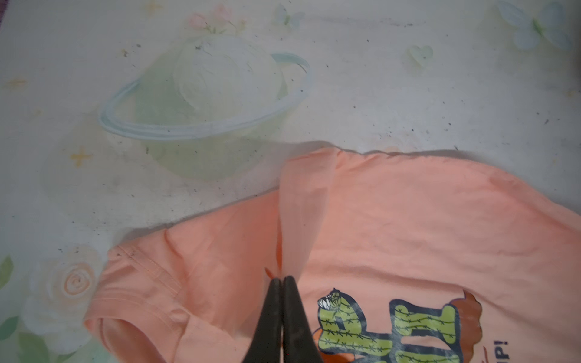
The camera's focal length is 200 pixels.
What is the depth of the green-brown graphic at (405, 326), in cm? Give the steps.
Physical span ≈ 17.2 cm
Endpoints: (320, 325), (480, 328)
Span in the image = √((480 - 320)² + (328 - 325)²) = 160 px
Distance = focal length · physical span / span in the image = 200 · 17.2 / 160 = 21.5 cm
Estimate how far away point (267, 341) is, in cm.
6.1
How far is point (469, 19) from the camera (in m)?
0.302
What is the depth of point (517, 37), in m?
0.298
